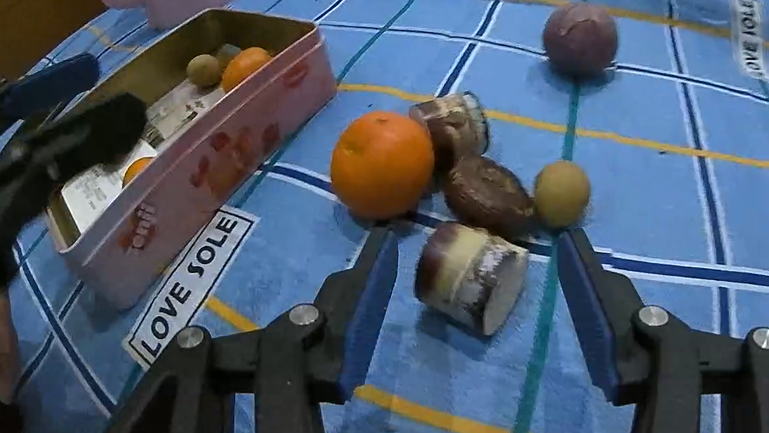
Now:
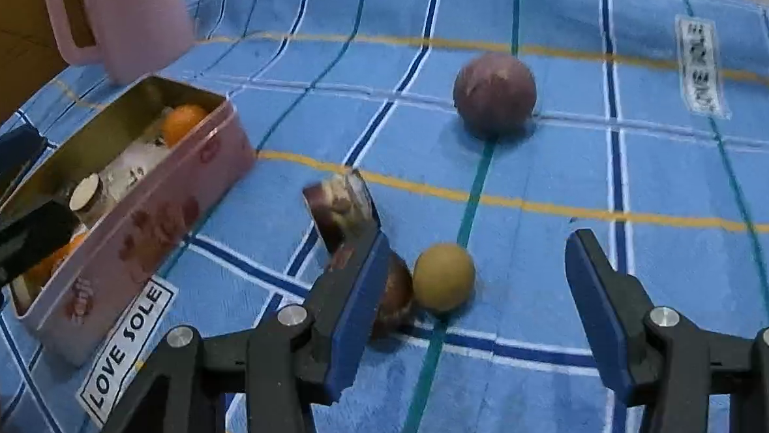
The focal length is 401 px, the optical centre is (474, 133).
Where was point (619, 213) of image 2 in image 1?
[699, 151]
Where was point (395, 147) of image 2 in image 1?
[486, 83]
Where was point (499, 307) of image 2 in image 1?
[608, 225]
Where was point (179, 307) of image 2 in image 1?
[261, 236]
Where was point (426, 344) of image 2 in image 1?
[546, 259]
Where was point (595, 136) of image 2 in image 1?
[667, 85]
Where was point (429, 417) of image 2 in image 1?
[558, 329]
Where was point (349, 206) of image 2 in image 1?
[464, 120]
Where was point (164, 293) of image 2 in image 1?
[241, 223]
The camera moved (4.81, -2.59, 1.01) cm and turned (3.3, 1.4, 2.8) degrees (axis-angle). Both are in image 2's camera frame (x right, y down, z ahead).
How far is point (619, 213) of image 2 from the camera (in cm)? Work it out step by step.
In image 1: (699, 151)
Lens distortion: too large to triangulate
Depth: about 19.2 cm
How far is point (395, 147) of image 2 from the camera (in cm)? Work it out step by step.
In image 1: (486, 83)
Lens distortion: small
Corrected for the turn = (486, 83) rotated by (-3.3, -1.4, -2.8) degrees = (474, 106)
Disparity in x = 474 - 395 = 79 px
Pixels from centre = 474 - 474 = 0 px
Depth = (focal length * move right - pixels from centre * move ahead) / disparity = (401 * 4.81 - 0 * 1.01) / 79 = (1928.81 - 0) / 79 = 1928.81 / 79 = 24.4 cm
